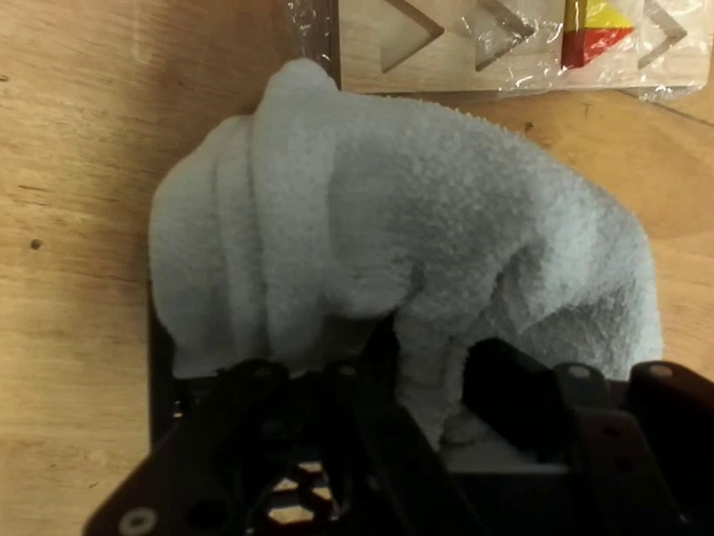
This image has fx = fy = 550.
Depth estimate for the spot at pixel column 478, row 313, please. Give it in millimetres. A rough figure will do. Reply in plain English. Around 151 millimetres.
In this photo, does the cloth located at column 404, row 201 lie less than 96 millimetres from the point the shot was taken from? Yes or no? no
Distance from camera: which is greater, the spot at pixel column 349, row 208 or the spot at pixel column 401, row 63? Reply in plain English. That would be the spot at pixel column 401, row 63.
How far off is the spot at pixel column 580, row 114 from whoever took this picture? Give it in millimetres. A rough figure will do. Reply in plain English. 309 millimetres, roughly.
What's the distance between the spot at pixel column 580, row 114 and the cloth located at column 404, row 201? Give it in millimetres. A rough figure will do. Reply in plain English. Best guess: 209 millimetres.
What's the depth to the spot at pixel column 544, row 143? Give it in millimetres. A rough figure will do. Reply in plain English. 305 millimetres from the camera.
Find the distance between the spot at pixel column 682, row 212 and the camera. Give it in millimetres. A rough figure will do. Reply in plain English. It's about 351 millimetres away.
Give the depth of the spot at pixel column 570, row 104 relative to the camera. Give it in millimetres. A rough figure will do. Reply in plain English. Maybe 305 millimetres.
